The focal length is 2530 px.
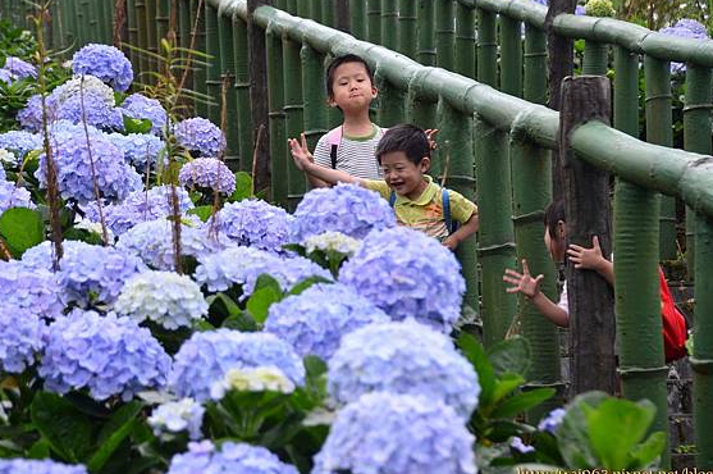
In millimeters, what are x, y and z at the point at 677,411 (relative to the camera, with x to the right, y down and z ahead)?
(928, 504, 7315)

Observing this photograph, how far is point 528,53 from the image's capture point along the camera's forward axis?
9991 millimetres

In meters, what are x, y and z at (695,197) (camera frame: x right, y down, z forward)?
(0.51, -0.06, 3.80)

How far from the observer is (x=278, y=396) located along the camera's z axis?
300cm

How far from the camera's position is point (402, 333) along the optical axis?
286 cm

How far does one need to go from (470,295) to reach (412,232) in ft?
6.10

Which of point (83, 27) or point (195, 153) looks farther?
point (83, 27)

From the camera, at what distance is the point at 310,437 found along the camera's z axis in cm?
305

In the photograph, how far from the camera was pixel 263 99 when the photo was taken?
8.54 m

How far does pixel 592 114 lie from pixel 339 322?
1231 millimetres

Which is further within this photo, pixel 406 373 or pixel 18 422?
pixel 18 422

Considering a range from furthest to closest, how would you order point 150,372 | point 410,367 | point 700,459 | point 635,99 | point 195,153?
point 635,99 > point 195,153 > point 700,459 > point 150,372 > point 410,367

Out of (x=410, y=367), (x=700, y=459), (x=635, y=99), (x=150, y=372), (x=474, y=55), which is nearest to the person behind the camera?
(x=410, y=367)

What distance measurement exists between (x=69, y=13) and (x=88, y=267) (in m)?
12.7

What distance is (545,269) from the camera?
507 centimetres

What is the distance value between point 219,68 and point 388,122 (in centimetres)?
313

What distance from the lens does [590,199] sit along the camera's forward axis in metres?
4.38

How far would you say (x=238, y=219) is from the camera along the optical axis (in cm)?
463

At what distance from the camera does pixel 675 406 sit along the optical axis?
7.30 meters

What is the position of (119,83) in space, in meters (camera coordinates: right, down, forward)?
(-0.77, -0.50, 8.26)

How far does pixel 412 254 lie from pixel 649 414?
2.05 ft

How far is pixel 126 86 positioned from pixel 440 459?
19.1ft

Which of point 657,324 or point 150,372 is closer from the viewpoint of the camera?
point 150,372
